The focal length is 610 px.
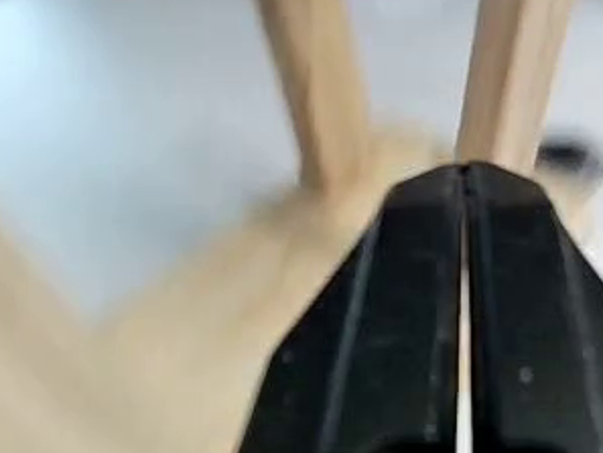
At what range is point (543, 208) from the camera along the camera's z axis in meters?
0.072

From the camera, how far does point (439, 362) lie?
0.061 metres

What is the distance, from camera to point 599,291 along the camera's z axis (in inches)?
2.42

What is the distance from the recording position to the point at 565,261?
0.064 meters

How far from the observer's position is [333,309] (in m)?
0.067
